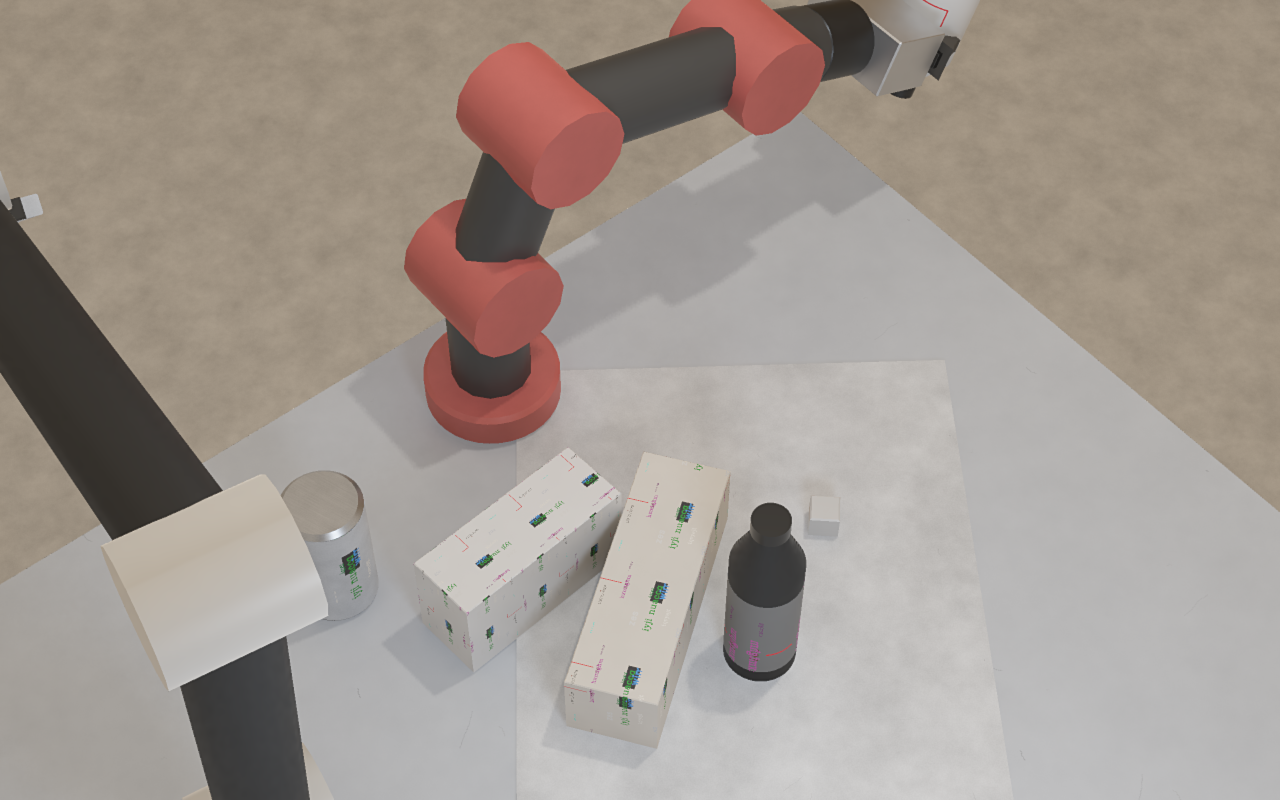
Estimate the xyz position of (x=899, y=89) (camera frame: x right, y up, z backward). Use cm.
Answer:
(22.5, 26.9, -182.5)

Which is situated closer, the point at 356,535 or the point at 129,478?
the point at 129,478

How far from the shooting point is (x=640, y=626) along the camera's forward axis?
1.596 metres

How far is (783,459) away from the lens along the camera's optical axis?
5.822 feet

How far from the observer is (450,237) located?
1.667 metres

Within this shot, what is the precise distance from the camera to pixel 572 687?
1.570 metres

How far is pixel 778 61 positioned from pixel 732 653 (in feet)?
1.536

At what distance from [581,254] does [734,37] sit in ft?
1.007

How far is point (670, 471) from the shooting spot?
1.682 m

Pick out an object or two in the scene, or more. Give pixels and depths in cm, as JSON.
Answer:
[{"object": "bottle", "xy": [764, 596], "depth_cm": 154.6}]

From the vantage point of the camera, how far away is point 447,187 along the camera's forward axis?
322.1cm

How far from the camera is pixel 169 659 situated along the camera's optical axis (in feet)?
3.307

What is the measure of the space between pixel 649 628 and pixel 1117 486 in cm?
43.7

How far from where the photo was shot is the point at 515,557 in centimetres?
160.9

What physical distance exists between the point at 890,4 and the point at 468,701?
70.0 cm

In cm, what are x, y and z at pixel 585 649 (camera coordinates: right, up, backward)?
(-4.1, -18.7, -158.4)

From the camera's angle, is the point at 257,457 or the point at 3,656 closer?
the point at 3,656

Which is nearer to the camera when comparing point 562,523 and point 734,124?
point 562,523
